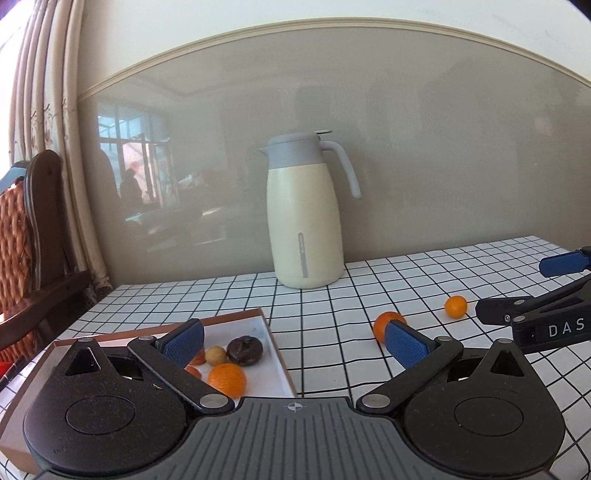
From the viewpoint of this photo, point x=316, y=108 is 51.6 cm away.
The straight-line distance between point x=306, y=256 and point x=195, y=296 is 23.1 cm.
A string stretched from point x=209, y=180 to point x=316, y=108 would measure 27.6 cm.
Seen from the camera, point x=132, y=114 lies at a depth of 51.9 cm.
Of point x=403, y=351 and point x=232, y=201, the more remote from the camera is point x=232, y=201.
In terms of distance to the camera, between point x=209, y=180 and point x=306, y=256 the larger belongs to point x=209, y=180.
The picture puts point x=195, y=296 at a depth of 51.0 cm.
distance from point x=403, y=351 to point x=132, y=114 is roughly 71.3 cm
